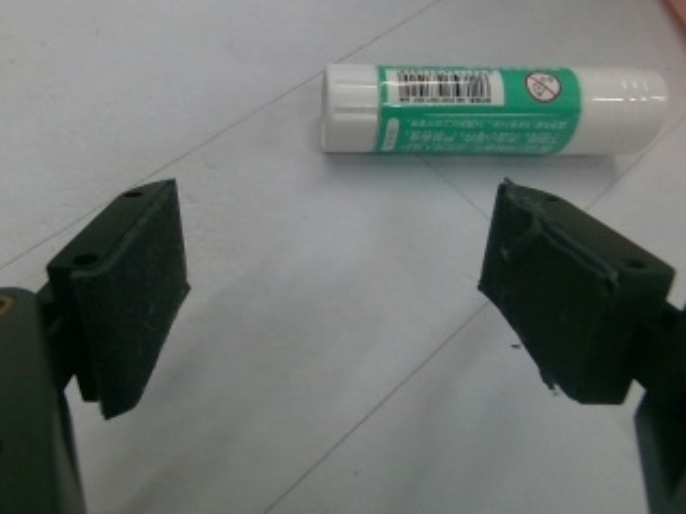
1. Which of the spot at (181, 63) and the spot at (131, 279) is the camera farther from? Format: JSON
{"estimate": "spot at (181, 63)"}
2. I want to know how far the spot at (528, 163) is from the camera. [centimetres] Format: JSON
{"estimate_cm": 15}
3. I want to know how far the spot at (425, 127) is from the camera. [centimetres] Format: JSON
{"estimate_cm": 13}
4. What's the as-the-crow-flies distance from the spot at (318, 378) to the spot at (590, 253), in centimetres? Format: JSON
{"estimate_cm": 7}
5. is the spot at (318, 378) behind the spot at (590, 253) depth-wise
Format: JSON
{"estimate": true}
